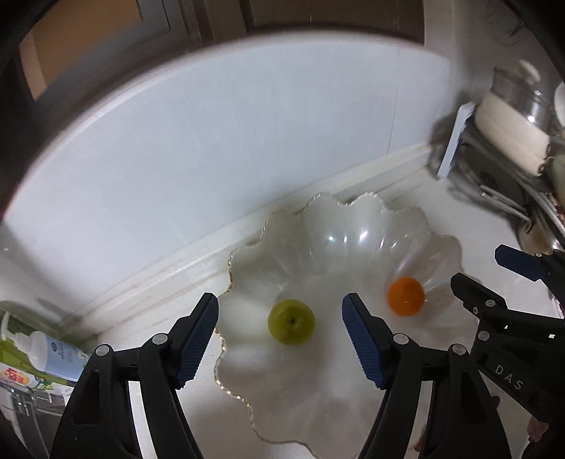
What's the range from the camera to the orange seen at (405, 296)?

The orange seen at (405, 296) sits about 19.9 cm away.

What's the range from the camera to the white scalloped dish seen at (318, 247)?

The white scalloped dish seen at (318, 247) sits about 26.4 cm away.

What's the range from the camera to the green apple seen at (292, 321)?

The green apple seen at (292, 321) sits about 19.5 cm away.

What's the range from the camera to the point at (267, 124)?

The point at (267, 124) sits about 18.9 cm away.

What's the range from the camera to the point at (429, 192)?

The point at (429, 192) sits about 33.2 cm away.

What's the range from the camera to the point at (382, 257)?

The point at (382, 257) sits about 25.4 cm away.

